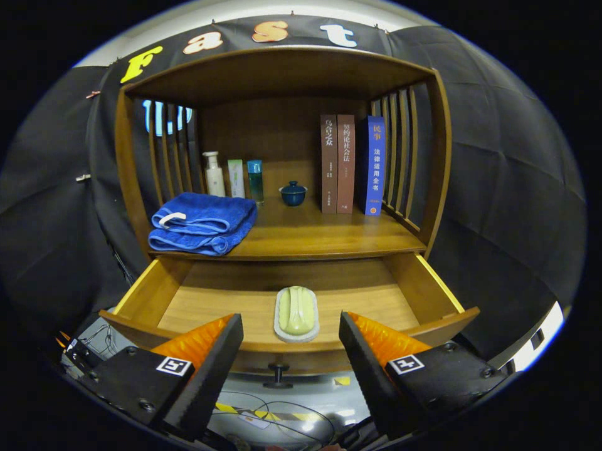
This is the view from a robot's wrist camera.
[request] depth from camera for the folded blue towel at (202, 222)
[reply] around 33.2 cm
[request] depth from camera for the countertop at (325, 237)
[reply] around 37.3 cm
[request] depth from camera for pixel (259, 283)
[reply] around 40.6 cm
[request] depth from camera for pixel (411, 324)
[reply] around 28.5 cm
